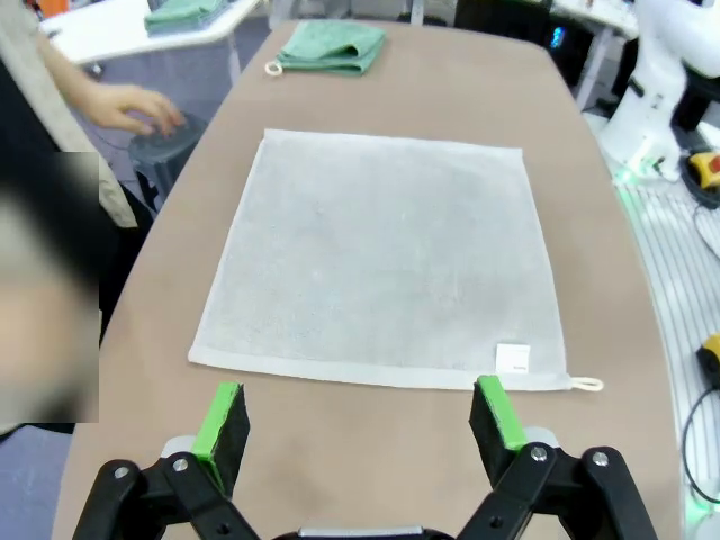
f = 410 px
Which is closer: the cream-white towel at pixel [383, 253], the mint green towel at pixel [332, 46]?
The cream-white towel is closest.
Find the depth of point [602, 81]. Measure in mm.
About 2001 millimeters.
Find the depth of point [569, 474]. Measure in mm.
Estimated at 88 millimeters.
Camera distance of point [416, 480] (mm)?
The depth is 296 millimeters.
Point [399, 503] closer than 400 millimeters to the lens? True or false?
true
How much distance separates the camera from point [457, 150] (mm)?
Point [457, 150] sits about 515 millimeters away.
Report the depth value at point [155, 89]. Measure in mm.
Depth: 2168 millimeters.
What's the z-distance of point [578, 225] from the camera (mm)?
It's roughly 449 millimeters from the lens.
